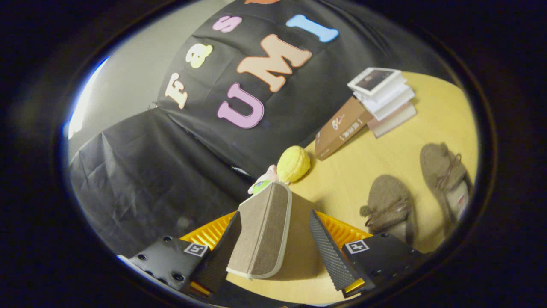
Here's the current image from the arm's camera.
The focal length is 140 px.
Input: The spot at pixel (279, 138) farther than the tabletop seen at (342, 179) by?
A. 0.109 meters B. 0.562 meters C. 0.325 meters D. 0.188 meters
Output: B. 0.562 meters
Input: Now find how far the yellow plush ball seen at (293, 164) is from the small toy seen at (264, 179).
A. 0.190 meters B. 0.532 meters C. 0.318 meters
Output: A. 0.190 meters
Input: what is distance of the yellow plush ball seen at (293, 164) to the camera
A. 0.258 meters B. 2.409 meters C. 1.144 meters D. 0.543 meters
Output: D. 0.543 meters
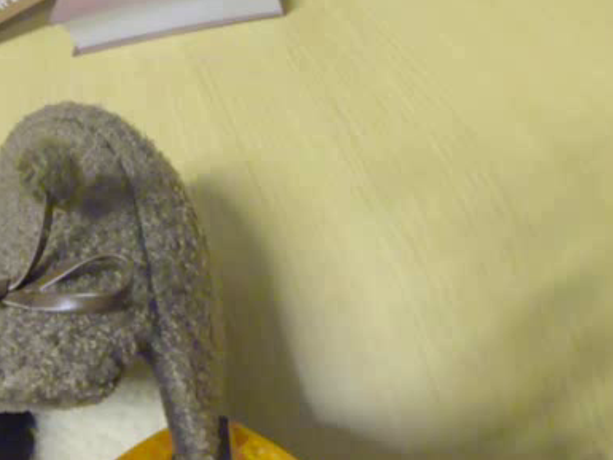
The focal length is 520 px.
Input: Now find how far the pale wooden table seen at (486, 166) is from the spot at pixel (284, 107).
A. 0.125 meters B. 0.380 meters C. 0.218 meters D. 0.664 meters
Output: A. 0.125 meters
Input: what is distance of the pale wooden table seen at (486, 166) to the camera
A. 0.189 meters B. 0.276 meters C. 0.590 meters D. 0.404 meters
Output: B. 0.276 meters
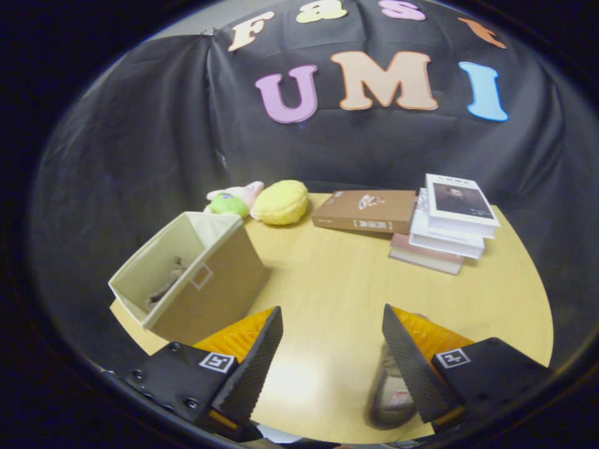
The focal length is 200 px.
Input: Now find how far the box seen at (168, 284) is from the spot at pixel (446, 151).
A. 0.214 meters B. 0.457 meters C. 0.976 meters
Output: C. 0.976 meters
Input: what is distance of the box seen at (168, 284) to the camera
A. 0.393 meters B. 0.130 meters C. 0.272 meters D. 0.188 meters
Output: A. 0.393 meters
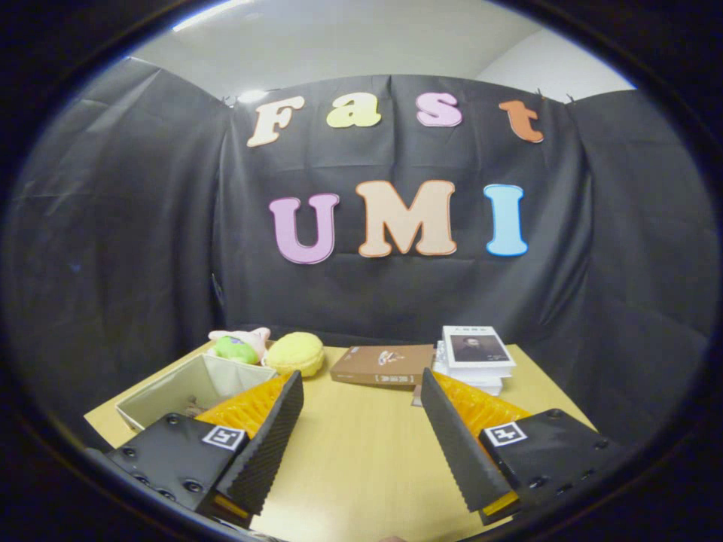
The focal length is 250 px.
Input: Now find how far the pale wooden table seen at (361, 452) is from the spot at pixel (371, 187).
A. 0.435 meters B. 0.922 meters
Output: B. 0.922 meters
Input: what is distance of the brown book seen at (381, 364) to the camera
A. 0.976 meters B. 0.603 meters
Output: B. 0.603 meters
